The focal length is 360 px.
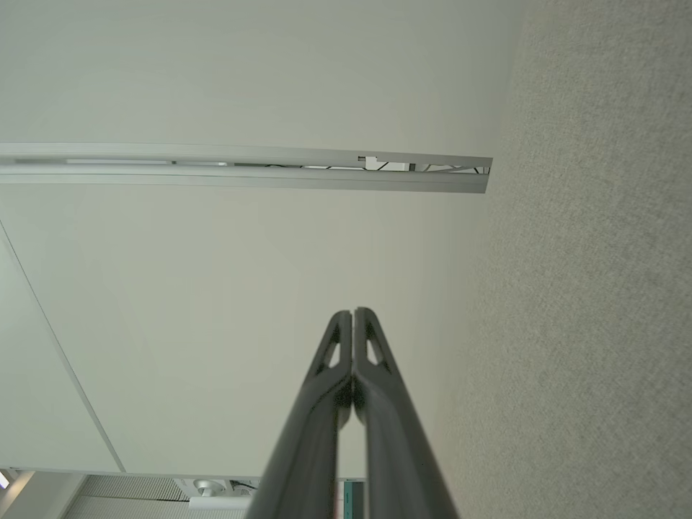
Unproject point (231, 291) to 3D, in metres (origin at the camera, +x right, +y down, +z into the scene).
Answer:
(-0.261, 0.073, 0.806)

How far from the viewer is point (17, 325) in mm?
838

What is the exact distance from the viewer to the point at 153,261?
77.7 cm

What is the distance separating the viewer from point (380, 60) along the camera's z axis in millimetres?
617

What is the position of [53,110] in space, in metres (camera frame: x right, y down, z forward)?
(-0.544, -0.277, 0.669)

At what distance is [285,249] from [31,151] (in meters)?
0.52

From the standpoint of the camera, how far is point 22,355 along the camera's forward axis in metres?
0.87

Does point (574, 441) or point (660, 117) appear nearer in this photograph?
point (660, 117)

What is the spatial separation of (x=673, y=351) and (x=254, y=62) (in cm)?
68.3

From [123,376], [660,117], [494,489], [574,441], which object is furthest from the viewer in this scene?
[123,376]

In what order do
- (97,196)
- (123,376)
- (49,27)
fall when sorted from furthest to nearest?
1. (123,376)
2. (97,196)
3. (49,27)

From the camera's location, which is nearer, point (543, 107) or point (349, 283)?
point (543, 107)

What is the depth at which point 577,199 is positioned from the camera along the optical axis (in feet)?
0.71

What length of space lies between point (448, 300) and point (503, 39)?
1.624 ft

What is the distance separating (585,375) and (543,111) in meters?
0.19

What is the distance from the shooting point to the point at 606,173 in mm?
193

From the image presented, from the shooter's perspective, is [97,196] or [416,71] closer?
[416,71]

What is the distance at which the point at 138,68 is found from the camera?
63.7 cm

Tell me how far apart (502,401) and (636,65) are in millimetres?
247

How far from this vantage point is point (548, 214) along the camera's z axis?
250 millimetres

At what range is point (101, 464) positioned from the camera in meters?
1.04

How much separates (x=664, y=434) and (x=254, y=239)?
0.71 metres

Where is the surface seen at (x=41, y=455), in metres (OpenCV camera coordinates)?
(-0.948, 0.606, 1.032)
